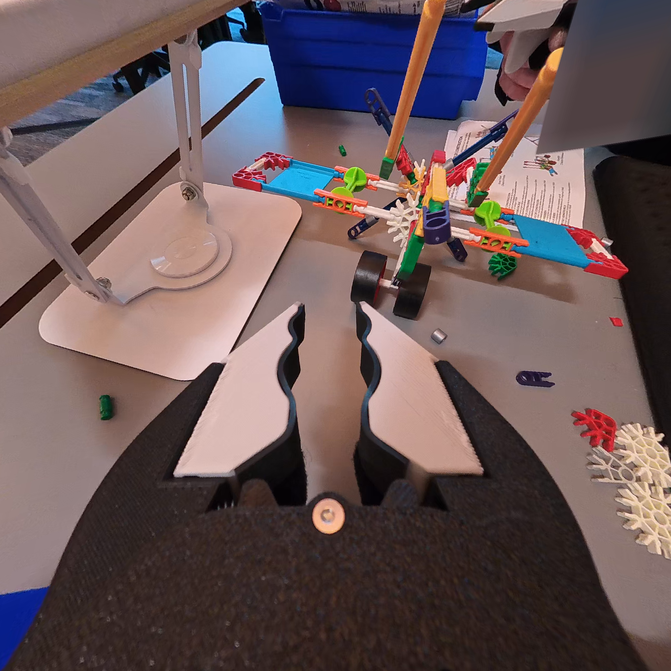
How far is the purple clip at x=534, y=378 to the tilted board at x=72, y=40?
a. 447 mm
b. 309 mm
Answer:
b.
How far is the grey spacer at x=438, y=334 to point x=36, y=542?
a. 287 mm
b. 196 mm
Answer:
a.
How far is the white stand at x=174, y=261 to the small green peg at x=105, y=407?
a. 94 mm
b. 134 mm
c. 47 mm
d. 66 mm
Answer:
b.
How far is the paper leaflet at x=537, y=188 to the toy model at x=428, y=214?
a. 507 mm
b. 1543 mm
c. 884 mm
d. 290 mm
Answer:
d.
